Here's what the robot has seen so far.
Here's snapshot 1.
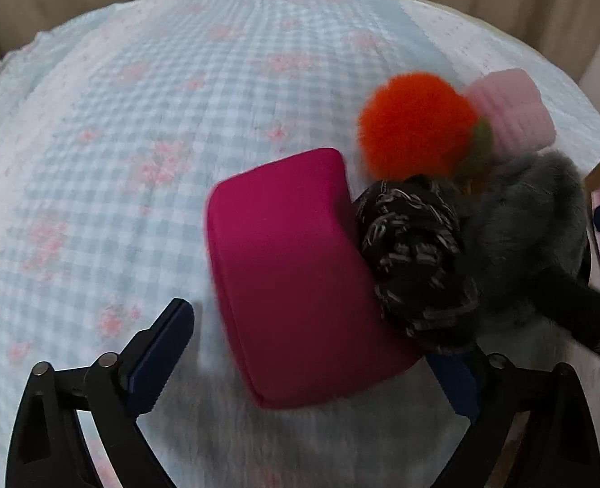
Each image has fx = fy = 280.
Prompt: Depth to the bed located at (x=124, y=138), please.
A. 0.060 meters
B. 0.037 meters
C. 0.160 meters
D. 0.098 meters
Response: C

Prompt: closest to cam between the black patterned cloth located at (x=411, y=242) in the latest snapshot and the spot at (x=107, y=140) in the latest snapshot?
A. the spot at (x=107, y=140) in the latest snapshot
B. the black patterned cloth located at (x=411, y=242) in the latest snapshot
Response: B

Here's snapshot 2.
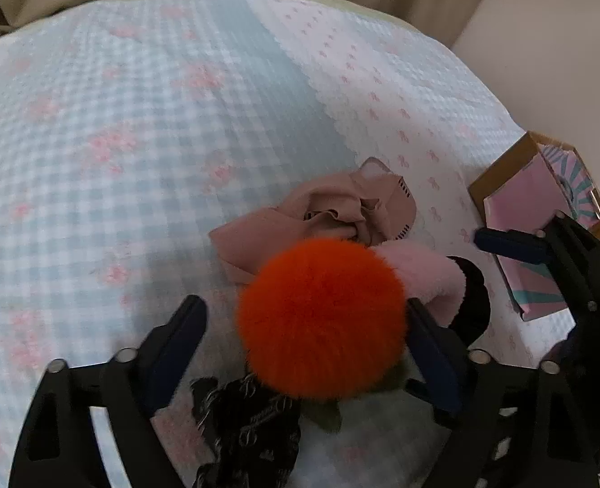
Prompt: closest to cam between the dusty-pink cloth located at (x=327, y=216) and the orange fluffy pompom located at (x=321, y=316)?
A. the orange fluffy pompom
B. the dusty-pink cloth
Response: A

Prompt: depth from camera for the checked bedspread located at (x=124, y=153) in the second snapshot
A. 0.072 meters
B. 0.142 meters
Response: B

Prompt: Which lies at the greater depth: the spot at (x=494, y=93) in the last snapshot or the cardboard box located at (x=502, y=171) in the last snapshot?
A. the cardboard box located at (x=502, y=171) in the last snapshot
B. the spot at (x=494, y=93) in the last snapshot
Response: B

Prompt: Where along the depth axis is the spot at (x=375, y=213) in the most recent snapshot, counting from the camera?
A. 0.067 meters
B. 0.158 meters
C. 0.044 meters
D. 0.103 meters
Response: B

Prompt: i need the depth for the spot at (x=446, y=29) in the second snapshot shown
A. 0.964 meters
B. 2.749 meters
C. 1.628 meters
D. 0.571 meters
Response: D

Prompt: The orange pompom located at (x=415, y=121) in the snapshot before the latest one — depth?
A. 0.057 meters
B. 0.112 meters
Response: B

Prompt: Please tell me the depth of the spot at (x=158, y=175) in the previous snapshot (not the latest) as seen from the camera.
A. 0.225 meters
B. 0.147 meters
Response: B

